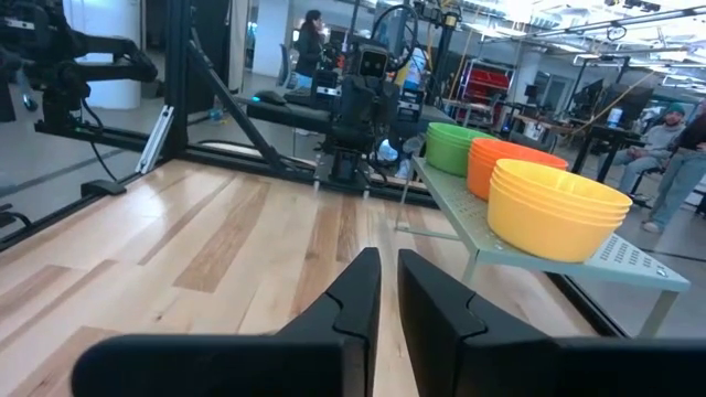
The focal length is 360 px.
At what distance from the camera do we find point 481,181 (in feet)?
1.47

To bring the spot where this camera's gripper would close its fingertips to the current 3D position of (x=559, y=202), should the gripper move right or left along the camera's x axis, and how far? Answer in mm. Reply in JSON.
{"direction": "right", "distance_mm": 159}

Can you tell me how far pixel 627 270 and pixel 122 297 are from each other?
494 mm

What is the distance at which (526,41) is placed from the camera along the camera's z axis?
12.438 ft

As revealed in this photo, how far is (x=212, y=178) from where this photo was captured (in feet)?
2.32

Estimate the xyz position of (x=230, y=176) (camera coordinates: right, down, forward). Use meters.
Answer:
(-0.253, -0.051, 0.725)

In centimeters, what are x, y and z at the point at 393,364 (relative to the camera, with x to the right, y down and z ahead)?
(3.8, 16.1, 35.5)

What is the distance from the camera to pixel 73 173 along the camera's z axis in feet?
2.00

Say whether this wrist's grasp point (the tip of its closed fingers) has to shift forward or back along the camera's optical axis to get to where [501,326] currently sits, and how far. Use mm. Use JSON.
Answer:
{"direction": "back", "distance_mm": 48}

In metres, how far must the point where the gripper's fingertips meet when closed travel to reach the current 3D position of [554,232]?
0.26

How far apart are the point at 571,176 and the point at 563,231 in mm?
109

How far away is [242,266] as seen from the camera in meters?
0.45

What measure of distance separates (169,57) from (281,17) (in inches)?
132.74

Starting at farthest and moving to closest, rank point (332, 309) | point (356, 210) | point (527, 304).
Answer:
1. point (356, 210)
2. point (527, 304)
3. point (332, 309)

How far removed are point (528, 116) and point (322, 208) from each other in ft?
12.47

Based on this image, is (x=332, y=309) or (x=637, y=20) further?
(x=637, y=20)

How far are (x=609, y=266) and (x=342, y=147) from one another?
0.53 m

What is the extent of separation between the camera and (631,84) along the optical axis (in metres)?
3.58

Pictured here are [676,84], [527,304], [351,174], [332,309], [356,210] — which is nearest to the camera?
[332,309]

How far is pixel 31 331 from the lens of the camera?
305 mm

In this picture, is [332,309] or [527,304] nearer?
[332,309]

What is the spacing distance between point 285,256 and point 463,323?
0.45 m

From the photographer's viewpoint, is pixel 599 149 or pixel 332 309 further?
pixel 599 149

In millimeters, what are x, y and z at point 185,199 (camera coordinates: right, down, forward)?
(-281, -6, 595)

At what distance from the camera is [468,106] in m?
3.77

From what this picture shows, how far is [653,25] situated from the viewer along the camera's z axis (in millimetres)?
3500

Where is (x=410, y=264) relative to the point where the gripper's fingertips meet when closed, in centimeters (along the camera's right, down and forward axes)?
(0.4, -0.3, -1.7)
